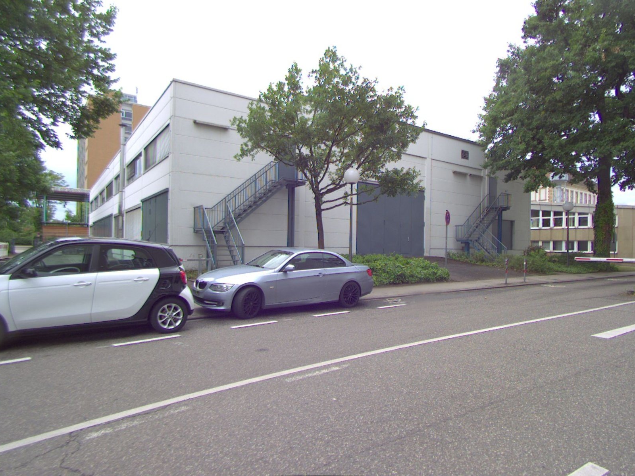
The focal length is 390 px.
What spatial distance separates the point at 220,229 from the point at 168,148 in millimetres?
3906

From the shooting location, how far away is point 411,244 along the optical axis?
24.9 m

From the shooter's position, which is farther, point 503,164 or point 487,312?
point 503,164

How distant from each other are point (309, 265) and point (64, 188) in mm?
79263

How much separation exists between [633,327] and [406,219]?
18.0 m

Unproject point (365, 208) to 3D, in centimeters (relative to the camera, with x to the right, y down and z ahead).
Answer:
(282, -163, 2279)

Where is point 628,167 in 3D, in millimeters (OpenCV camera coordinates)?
(20531, -4489, 25573)

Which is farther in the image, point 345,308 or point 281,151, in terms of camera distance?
point 281,151

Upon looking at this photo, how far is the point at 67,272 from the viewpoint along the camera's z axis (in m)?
5.84

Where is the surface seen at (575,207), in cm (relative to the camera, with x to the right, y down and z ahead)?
(2731, -308, 4115)

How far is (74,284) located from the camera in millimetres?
5838

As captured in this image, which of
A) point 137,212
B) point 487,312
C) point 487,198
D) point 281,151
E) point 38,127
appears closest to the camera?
point 487,312

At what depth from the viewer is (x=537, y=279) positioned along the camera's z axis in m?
16.6

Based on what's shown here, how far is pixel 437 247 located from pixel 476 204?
531 centimetres

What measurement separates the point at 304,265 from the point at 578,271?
17.8 m

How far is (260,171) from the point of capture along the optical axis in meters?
18.7

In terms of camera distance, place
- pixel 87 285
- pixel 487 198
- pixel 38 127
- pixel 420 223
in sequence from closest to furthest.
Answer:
1. pixel 87 285
2. pixel 38 127
3. pixel 420 223
4. pixel 487 198

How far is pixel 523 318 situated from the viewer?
302 inches

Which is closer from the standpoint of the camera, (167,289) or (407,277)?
(167,289)

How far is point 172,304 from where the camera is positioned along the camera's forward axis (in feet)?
22.4

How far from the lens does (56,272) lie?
5.75m

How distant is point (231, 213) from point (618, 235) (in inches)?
1541

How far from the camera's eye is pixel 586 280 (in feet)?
53.4
